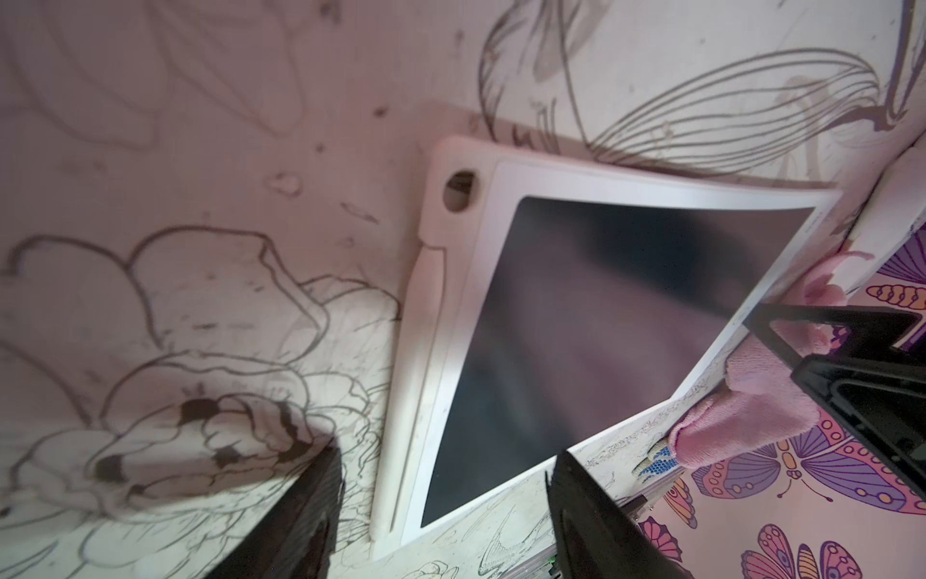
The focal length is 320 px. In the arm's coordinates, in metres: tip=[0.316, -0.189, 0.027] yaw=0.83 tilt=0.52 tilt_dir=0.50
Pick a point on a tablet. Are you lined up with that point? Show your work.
Tablet: pixel (576, 326)
Spot straight below the gripper: (428, 427)
Offset right in the picture ≈ 0.059 m
Offset up in the picture ≈ 0.015 m
Picture right, in the arm's axes = (cos(yaw), sin(yaw)) = (cos(0.83), sin(0.83)) = (0.675, 0.738)
Picture up, in the arm's axes = (-sin(yaw), cos(yaw)) = (-0.738, 0.675)
Move = offset right · picture right + offset up · picture up = 0.059 · (0.675, 0.738) + 0.015 · (-0.738, 0.675) = (0.029, 0.054) m
Goal = tip + move = (0.316, -0.189) + (0.029, 0.054) = (0.345, -0.135) m
Length of the move = √(0.029² + 0.054²) = 0.061 m
Lined up (within 0.02 m)? 0.061 ≥ 0.02, so no
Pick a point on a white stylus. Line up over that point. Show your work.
White stylus: pixel (415, 376)
Spot straight below the gripper: (428, 427)
Offset right in the picture ≈ -0.002 m
Offset up in the picture ≈ 0.025 m
Picture right, in the arm's axes = (cos(yaw), sin(yaw)) = (cos(0.83), sin(0.83)) = (0.675, 0.738)
Picture up, in the arm's axes = (-sin(yaw), cos(yaw)) = (-0.738, 0.675)
Move = offset right · picture right + offset up · picture up = -0.002 · (0.675, 0.738) + 0.025 · (-0.738, 0.675) = (-0.020, 0.015) m
Goal = tip + move = (0.316, -0.189) + (-0.020, 0.015) = (0.296, -0.174) m
Length of the move = √((-0.020)² + 0.015²) = 0.025 m
Lined up before moving (within 0.02 m)? 0.025 ≥ 0.02, so no
